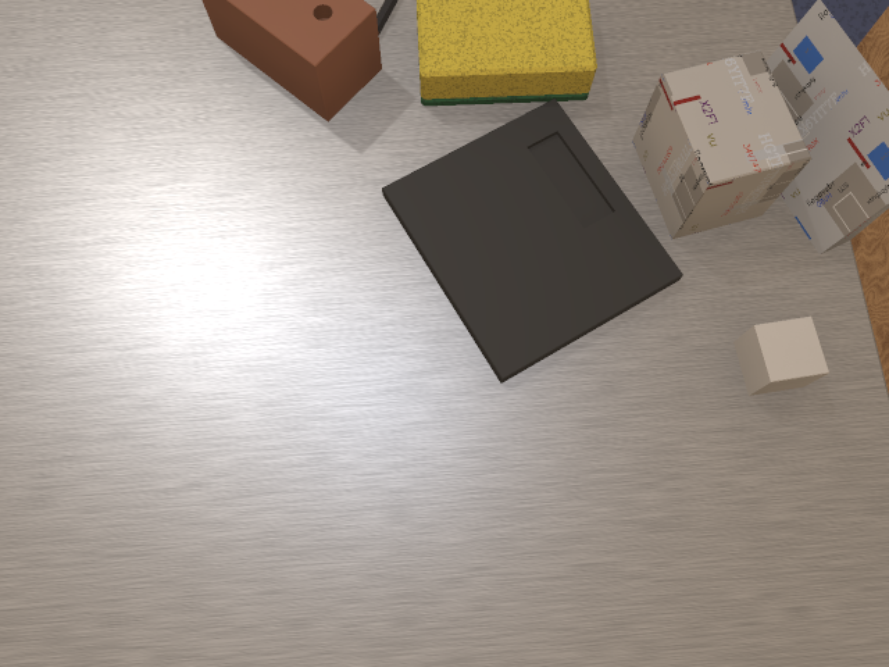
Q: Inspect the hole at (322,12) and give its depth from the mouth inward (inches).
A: 0.4 inches
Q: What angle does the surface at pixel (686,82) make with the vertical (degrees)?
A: 90°
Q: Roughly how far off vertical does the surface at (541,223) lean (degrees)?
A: 90°
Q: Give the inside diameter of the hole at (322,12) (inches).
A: 0.4 inches
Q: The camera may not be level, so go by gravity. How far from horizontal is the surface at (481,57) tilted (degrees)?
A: 0°
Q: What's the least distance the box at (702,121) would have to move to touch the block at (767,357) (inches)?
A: 2.5 inches
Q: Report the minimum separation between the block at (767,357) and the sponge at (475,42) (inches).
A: 6.3 inches
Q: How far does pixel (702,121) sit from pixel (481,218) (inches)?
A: 4.7 inches
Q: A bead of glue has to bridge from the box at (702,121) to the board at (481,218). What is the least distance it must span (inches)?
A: 0.4 inches
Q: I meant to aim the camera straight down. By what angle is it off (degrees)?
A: 18°
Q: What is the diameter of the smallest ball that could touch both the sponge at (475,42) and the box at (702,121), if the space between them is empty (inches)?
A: 1.4 inches
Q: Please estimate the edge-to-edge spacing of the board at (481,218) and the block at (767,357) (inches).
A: 1.7 inches
